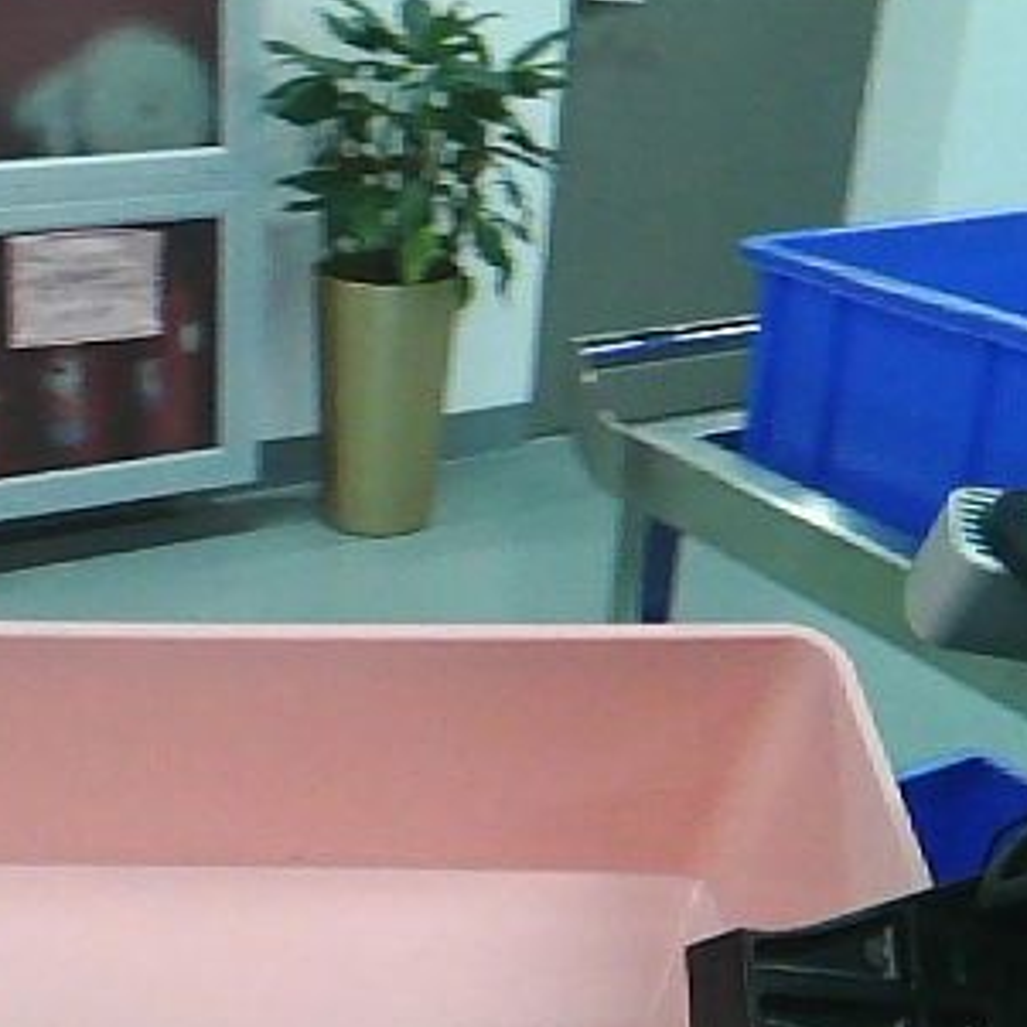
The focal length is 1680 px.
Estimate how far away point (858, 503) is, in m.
1.220
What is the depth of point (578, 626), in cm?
41.9
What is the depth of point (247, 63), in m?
3.146
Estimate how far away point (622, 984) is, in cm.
46.6
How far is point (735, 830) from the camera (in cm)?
46.8
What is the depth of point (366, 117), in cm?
322.5
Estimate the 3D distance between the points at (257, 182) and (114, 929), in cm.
294.5
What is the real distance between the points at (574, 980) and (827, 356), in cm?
90.8
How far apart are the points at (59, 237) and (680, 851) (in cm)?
277.9
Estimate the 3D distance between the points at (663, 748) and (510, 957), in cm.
7.4
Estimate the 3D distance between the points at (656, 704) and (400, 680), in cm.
6.8
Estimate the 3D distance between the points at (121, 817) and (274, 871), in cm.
4.9
